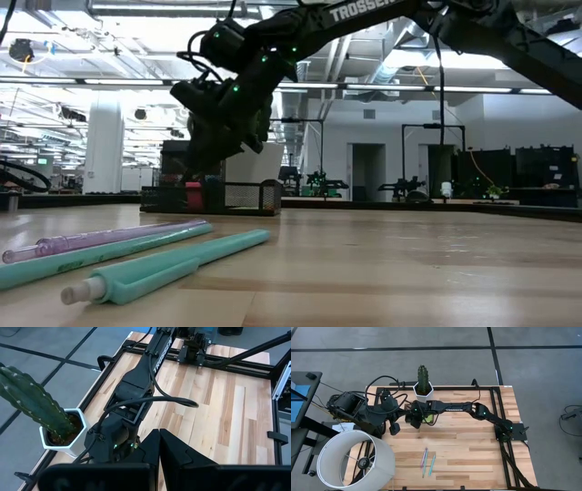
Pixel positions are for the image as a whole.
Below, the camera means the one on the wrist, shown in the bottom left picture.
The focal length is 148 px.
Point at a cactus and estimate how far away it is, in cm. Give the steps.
Pixel: (34, 405)
Edges: (25, 414), (45, 391)
Span in pixels = √((45 - 25)² + (414 - 391)²) = 30 px
Physical span ≈ 6.8 cm
Depth = focal length · physical span / span in pixels = 148 · 6.8 / 30 = 33.5 cm
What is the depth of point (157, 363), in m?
0.312
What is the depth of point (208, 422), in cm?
56.7
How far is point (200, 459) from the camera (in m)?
0.062
